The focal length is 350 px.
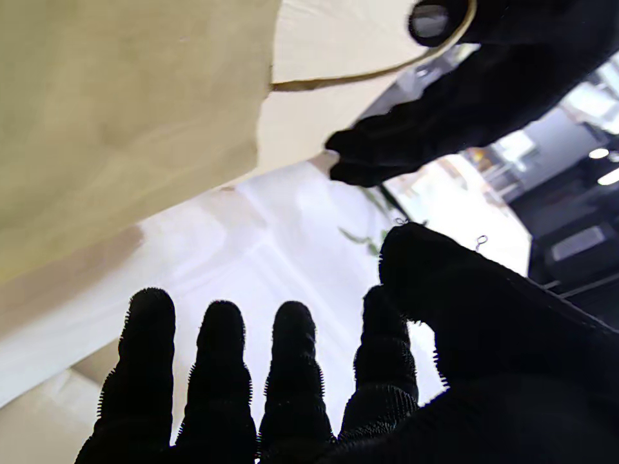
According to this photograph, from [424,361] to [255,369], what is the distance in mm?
424

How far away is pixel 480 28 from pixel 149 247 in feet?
1.60

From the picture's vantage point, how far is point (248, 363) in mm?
521

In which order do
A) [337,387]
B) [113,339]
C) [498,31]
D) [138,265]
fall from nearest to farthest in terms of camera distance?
[498,31] < [113,339] < [138,265] < [337,387]

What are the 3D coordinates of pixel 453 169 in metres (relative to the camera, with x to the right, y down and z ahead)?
(0.832, -0.359, 2.056)

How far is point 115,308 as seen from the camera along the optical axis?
43.9cm

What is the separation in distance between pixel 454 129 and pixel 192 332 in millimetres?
427

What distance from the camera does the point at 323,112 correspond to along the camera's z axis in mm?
680

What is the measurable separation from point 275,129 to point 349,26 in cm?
20.6

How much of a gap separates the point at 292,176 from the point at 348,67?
35.0 centimetres

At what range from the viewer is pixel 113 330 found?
42.2 centimetres

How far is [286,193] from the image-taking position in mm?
811

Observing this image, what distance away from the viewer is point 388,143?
0.702 ft

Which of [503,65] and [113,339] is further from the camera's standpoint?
[113,339]

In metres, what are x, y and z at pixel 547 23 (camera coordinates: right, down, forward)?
(0.111, -0.097, 0.165)

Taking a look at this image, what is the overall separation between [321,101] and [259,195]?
235 millimetres

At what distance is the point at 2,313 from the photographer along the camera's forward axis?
0.36 meters

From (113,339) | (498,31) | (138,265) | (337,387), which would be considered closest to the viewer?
(498,31)

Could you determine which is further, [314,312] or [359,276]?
[359,276]

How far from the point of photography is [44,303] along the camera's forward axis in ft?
1.28

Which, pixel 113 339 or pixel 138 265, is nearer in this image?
pixel 113 339

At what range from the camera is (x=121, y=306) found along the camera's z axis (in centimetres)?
44.4

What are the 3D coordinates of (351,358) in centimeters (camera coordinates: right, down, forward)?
(7.7, 23.4, 65.0)
